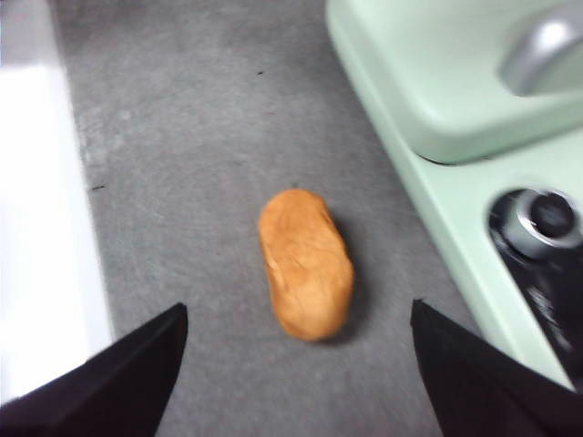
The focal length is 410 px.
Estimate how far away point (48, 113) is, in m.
0.332
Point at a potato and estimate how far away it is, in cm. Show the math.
Location: (308, 266)
Edges: (293, 190), (322, 338)
Span in the image = sqrt((322 - 293)^2 + (338 - 190)^2) = 151 px
Actual span ≈ 9.0 cm
Distance from the camera = focal length * actual span / span in the image = 410 * 9.0 / 151 = 24.4 cm
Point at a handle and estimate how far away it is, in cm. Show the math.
Location: (557, 32)
Edges: (530, 30), (558, 57)
Span in the image = sqrt((558 - 530)^2 + (57 - 30)^2) = 39 px
Actual span ≈ 1.9 cm
Distance from the camera = focal length * actual span / span in the image = 410 * 1.9 / 39 = 20.0 cm
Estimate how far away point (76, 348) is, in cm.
25.7
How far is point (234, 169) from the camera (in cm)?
30.9
